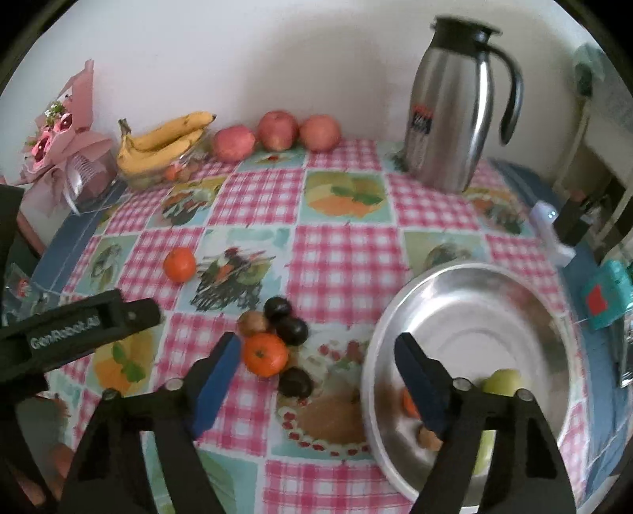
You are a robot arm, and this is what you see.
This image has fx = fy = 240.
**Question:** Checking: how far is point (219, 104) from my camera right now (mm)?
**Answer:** 360 mm

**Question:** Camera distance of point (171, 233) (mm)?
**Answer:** 294 mm

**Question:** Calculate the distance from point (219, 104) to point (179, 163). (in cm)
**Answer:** 15.0 cm

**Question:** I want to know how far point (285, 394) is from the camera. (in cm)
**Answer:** 16.8 cm

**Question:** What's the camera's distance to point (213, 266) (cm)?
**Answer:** 25.7 cm

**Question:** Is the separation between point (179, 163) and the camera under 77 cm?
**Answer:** yes

